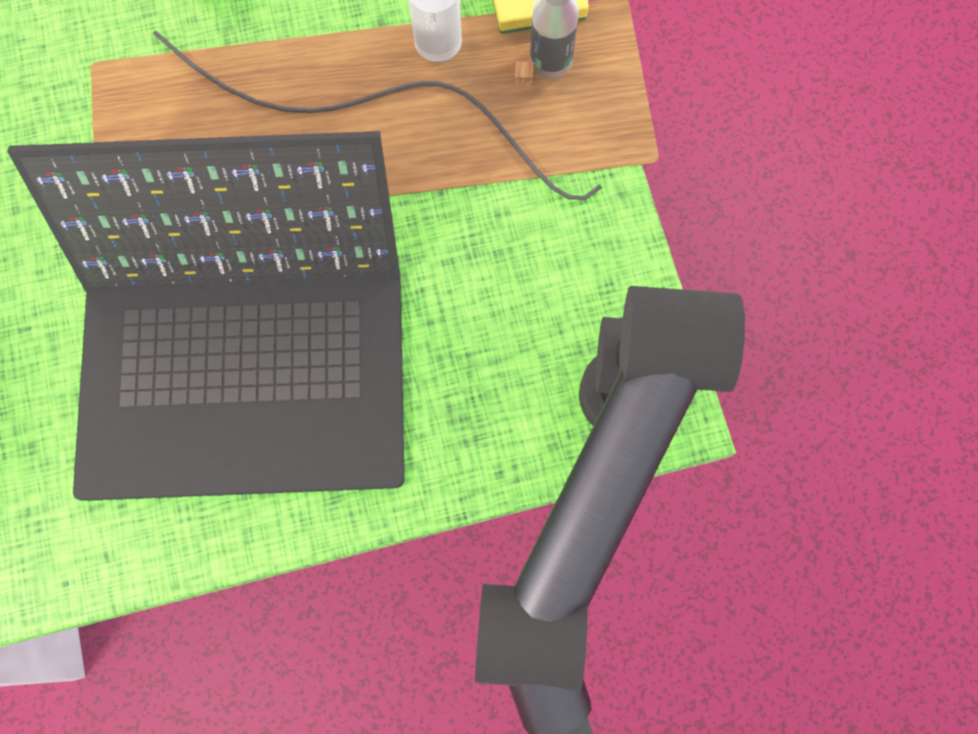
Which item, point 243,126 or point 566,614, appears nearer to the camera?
point 566,614

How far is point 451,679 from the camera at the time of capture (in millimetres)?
1668

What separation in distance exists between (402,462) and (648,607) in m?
0.748

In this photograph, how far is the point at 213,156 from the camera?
3.267 feet

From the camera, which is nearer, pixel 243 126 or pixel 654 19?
pixel 243 126

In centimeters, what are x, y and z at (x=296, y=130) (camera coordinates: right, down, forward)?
(-23.0, -28.1, 122.4)

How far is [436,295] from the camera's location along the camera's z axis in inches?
46.06

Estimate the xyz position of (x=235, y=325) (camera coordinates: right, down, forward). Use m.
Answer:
(-0.284, -0.046, 1.148)

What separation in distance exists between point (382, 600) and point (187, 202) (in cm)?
86.8

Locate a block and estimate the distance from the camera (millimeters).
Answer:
[523, 73], 1219 millimeters

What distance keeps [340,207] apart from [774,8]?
4.215ft

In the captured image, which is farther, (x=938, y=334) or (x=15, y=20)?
(x=938, y=334)

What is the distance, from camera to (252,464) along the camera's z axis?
1108 mm

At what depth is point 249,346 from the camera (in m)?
1.142

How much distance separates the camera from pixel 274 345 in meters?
1.143

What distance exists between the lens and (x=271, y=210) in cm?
106.0

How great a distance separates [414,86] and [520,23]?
5.90 inches

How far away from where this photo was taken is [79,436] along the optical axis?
111.7 cm
